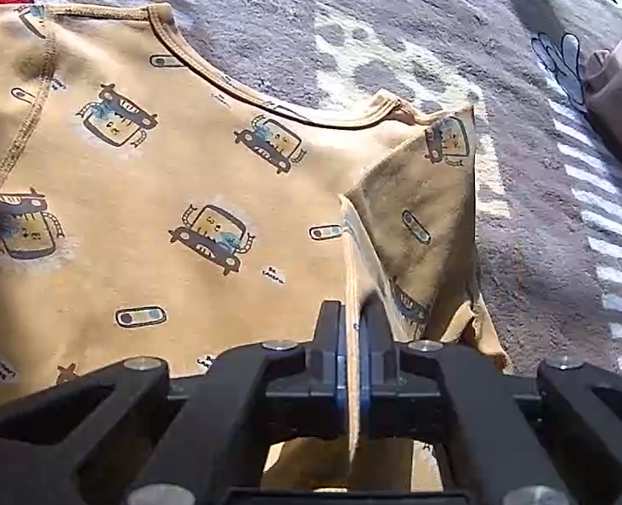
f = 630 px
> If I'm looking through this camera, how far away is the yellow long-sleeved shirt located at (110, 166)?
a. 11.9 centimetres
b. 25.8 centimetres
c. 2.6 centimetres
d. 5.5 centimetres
b.
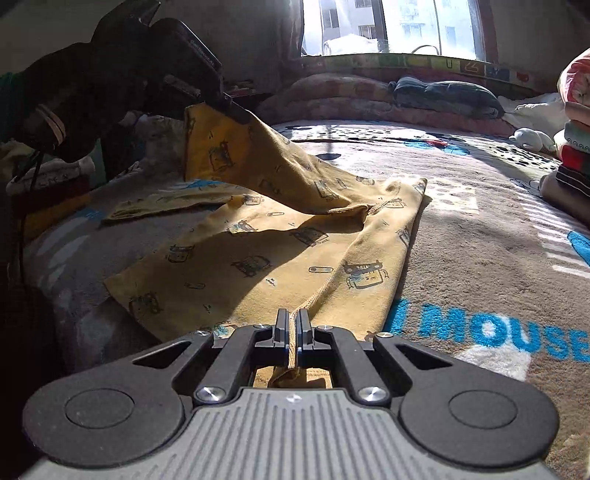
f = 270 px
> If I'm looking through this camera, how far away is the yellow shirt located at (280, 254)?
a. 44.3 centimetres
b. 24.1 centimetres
b.
